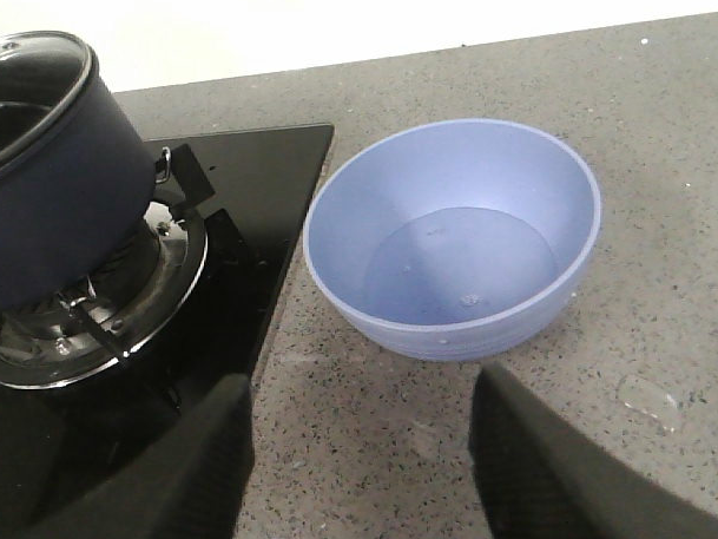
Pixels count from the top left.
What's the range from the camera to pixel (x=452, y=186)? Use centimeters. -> Its depth is about 36 centimeters.
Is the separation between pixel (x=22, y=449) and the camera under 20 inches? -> yes
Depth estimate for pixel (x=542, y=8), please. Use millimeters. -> That's 481 millimeters.
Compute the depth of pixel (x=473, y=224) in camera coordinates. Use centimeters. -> Estimated at 35 centimeters.
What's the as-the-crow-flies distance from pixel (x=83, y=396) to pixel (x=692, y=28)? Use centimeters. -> Close to 52 centimeters.
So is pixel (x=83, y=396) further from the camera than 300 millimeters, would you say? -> yes
